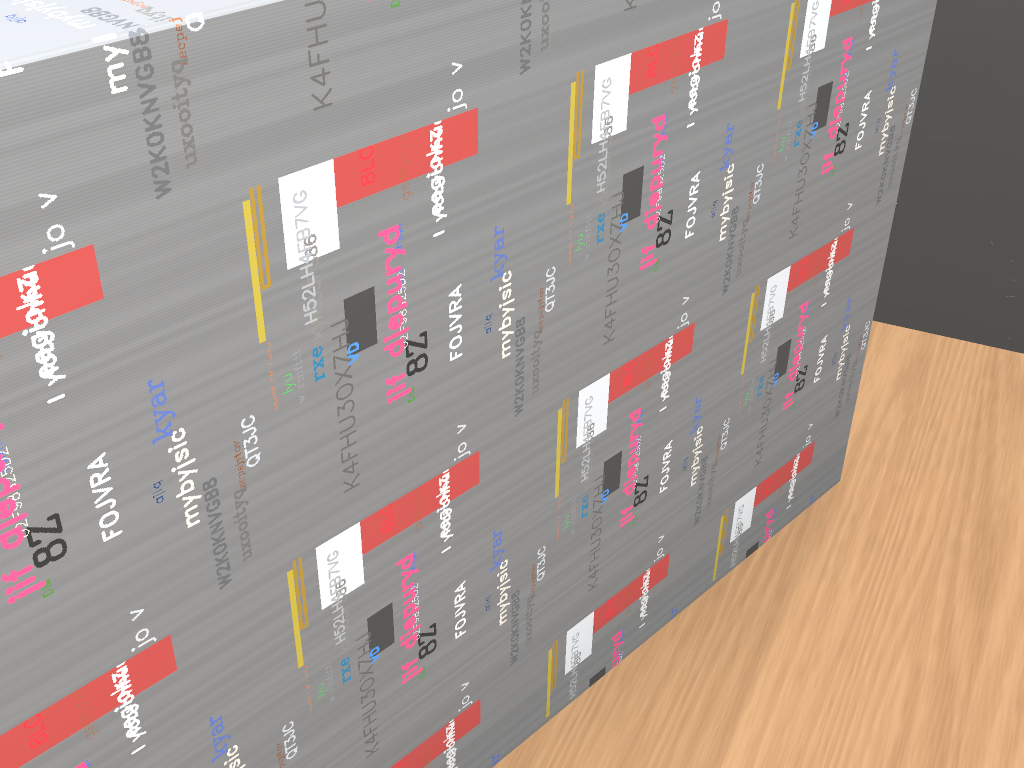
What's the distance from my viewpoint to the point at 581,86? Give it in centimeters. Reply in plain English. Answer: The point at 581,86 lies at roughly 21.2 cm from the camera.
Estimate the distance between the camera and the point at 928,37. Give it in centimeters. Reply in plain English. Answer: The distance from the camera to the point at 928,37 comes out to 30.3 cm.
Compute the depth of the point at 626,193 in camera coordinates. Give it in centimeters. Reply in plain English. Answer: The depth of the point at 626,193 is 23.4 cm.
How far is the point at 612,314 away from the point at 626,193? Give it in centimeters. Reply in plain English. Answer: From the point at 612,314 to the point at 626,193 it is 2.6 cm.
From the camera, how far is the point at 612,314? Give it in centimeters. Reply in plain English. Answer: Relative to the camera, the point at 612,314 sits at a depth of 24.8 cm.
